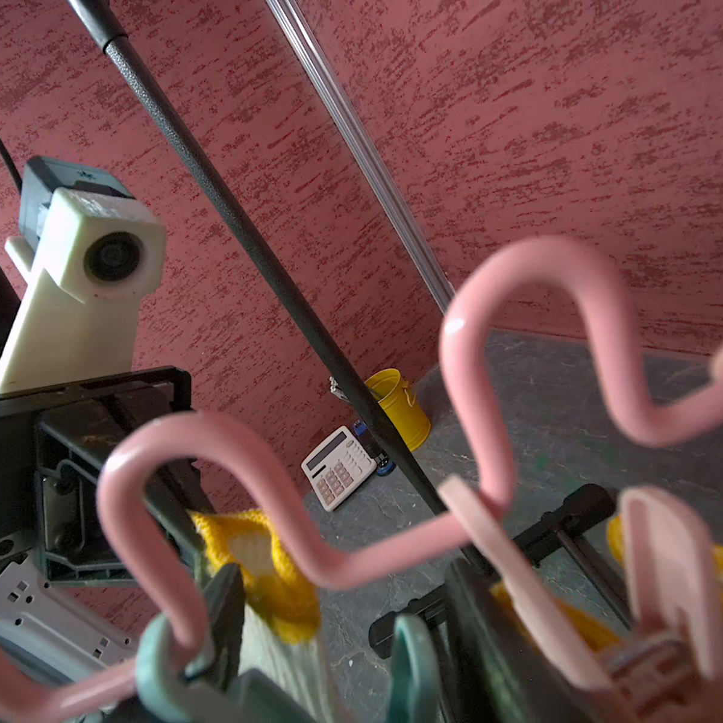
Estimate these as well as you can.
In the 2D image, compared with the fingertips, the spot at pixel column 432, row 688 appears lower.
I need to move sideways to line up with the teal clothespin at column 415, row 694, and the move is 1.2 cm to the right.
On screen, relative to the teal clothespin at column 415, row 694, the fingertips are higher.
